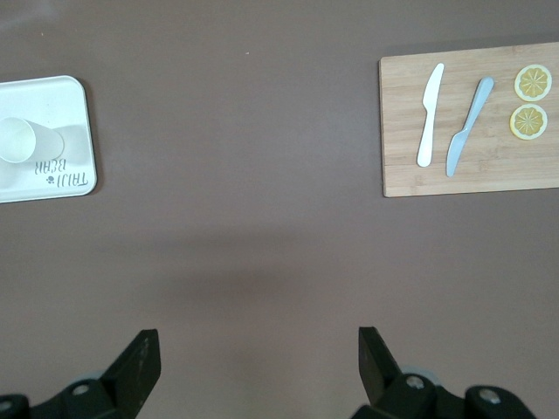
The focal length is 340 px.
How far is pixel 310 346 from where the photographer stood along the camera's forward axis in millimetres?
640

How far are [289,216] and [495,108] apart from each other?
1.297ft

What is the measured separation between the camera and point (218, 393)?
2.173 feet

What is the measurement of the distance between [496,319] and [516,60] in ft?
1.485

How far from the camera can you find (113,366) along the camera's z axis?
0.117 meters

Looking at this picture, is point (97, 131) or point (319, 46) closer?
point (319, 46)

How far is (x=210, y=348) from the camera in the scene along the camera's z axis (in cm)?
65.5

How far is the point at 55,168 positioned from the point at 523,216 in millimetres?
864

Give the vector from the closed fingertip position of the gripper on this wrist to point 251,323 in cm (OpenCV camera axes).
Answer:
(-4.6, 15.5, 48.0)

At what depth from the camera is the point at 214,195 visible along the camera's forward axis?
62.5 centimetres

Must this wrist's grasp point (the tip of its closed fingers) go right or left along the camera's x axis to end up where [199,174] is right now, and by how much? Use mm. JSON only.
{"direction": "left", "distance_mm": 140}

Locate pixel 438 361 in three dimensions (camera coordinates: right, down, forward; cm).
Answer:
(29.2, 28.2, 62.6)

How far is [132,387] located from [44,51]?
0.726m

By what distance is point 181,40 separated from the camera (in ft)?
1.976

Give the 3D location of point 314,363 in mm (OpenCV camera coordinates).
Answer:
(64, 292, 643)

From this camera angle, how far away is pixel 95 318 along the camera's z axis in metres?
0.665

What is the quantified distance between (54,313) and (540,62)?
99.9 centimetres

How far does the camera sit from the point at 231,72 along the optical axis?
1.974 feet

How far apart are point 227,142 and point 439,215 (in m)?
0.402

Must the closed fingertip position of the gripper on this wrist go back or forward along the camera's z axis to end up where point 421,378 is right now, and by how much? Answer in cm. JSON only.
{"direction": "back", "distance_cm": 6.0}

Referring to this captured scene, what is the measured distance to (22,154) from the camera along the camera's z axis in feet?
1.889

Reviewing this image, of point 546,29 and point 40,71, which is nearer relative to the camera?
point 546,29

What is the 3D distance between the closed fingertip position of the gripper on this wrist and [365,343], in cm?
5.4

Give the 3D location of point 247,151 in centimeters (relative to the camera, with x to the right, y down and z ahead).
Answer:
(-6.1, -10.8, 61.3)
